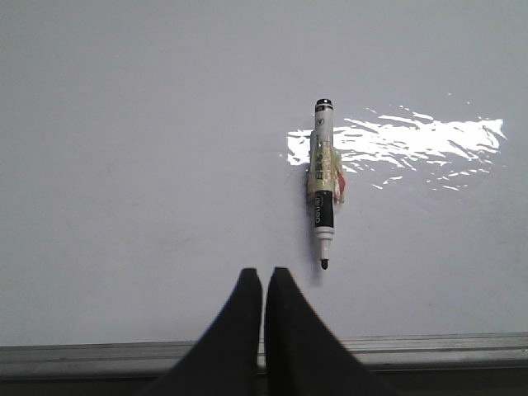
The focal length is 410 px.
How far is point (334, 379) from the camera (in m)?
0.066
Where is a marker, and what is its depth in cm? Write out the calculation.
Position in the image: (322, 144)
Endpoints: (321, 99), (323, 268)
Apparent size = sqrt((323 - 321)**2 + (268 - 99)**2) = 169 px
Physical size ~ 13.5 cm
Depth = focal length * physical size / apparent size = 410 * 13.5 / 169 = 32.8 cm
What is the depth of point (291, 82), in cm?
37.5
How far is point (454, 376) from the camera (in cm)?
28.4
